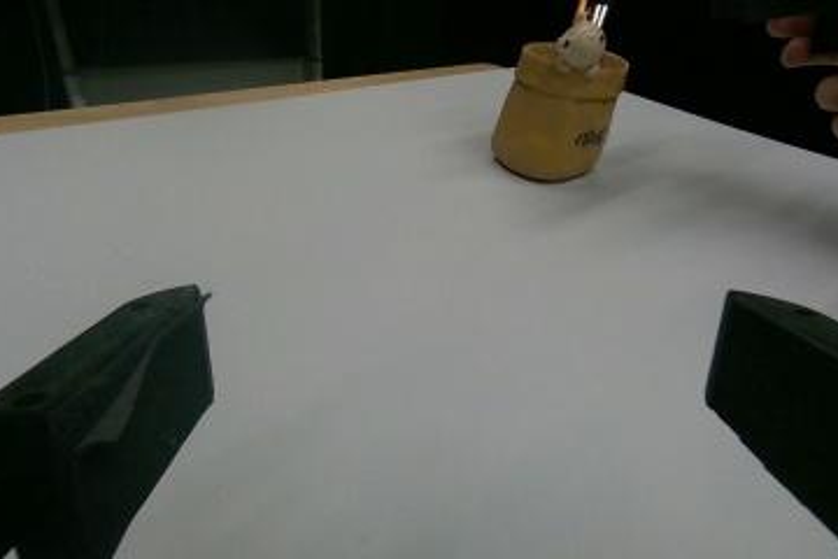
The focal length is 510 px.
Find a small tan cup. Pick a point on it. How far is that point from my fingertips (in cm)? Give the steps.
Where the fingertips would meet: pixel (451, 313), depth ≈ 11.4 cm
Small tan cup: pixel (557, 115), depth ≈ 33.1 cm
Forward = object depth - fingertip depth = 33.1 - 11.4 = 21.7 cm
Right of the fingertips ≈ 8.9 cm
Down from the fingertips ≈ -11.6 cm
Total distance = sqrt(forward^2 + right^2 + down^2) = sqrt(21.7^2 + 8.9^2 + (-11.6)^2) = 26.2 cm
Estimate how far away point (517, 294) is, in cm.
25.0
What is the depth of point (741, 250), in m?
0.311
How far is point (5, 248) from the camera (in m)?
0.238
